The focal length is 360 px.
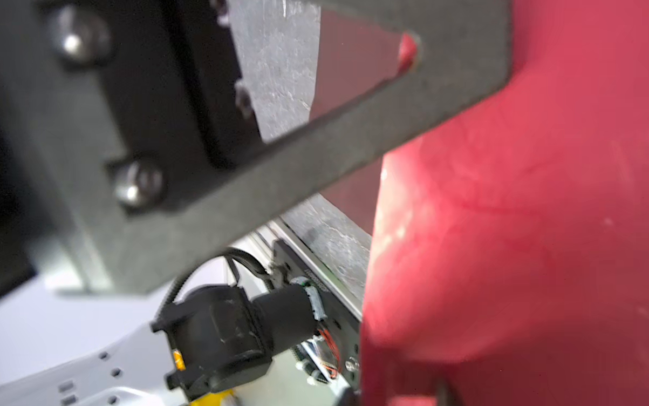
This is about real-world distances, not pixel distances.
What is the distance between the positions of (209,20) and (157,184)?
35 mm

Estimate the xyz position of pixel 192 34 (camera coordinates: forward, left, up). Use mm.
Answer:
(78, 25, 31)

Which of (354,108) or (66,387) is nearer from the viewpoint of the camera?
(354,108)

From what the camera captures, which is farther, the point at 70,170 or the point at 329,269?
the point at 329,269

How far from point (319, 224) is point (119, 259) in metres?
0.33

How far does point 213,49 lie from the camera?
0.08 m

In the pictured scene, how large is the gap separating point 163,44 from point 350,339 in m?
0.34

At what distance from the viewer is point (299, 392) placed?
0.52 m

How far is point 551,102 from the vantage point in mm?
55

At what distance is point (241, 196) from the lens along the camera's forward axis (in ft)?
0.22

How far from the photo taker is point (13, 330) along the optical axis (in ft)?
2.02

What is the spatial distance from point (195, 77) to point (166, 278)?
37 mm

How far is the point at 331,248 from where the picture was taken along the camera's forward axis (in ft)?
1.26

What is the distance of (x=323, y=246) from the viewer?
1.306 ft

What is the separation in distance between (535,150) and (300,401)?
0.54 meters

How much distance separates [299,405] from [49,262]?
20.52 inches

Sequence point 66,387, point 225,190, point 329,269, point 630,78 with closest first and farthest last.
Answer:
point 630,78
point 225,190
point 66,387
point 329,269

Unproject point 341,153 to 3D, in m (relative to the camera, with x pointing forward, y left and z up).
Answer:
(0.064, -0.004, 0.008)

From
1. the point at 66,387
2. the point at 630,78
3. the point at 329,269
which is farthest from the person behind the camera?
the point at 329,269

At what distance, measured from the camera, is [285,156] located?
0.214 feet

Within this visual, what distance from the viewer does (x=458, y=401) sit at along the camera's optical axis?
7.8 centimetres

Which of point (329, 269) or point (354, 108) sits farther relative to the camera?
point (329, 269)

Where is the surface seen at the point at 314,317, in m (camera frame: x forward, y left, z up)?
(0.401, 0.007, -0.115)
